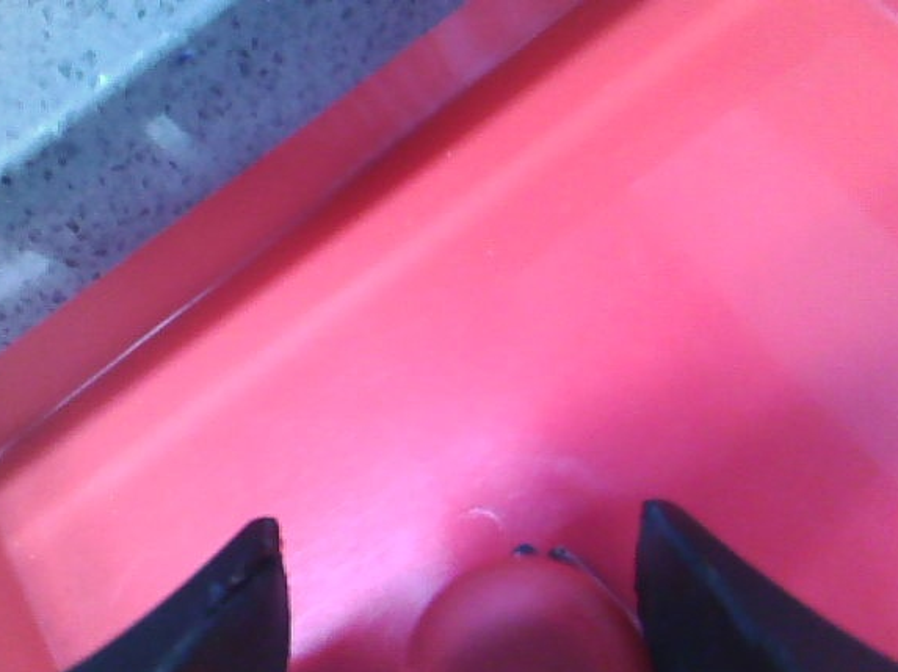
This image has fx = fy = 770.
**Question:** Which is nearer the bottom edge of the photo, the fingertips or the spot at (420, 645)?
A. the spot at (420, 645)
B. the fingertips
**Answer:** A

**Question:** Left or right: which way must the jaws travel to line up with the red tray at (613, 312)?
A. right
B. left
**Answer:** A

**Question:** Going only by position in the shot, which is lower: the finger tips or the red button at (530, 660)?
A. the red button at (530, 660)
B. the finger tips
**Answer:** A

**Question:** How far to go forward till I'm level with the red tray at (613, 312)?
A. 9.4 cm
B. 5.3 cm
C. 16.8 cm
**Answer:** A

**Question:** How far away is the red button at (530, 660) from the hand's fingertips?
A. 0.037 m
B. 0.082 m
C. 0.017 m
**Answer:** C

